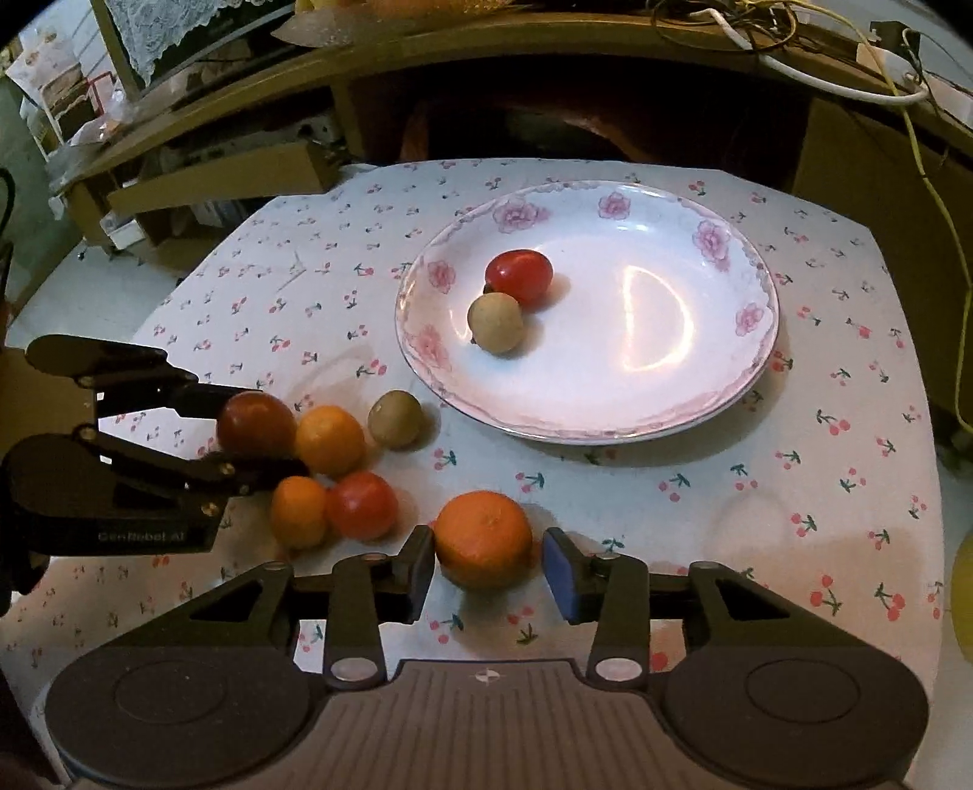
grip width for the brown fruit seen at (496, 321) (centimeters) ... 2.6
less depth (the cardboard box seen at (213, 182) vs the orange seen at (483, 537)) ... orange
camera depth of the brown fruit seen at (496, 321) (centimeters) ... 20.3
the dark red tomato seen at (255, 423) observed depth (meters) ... 0.191
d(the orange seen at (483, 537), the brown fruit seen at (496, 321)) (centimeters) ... 10.7
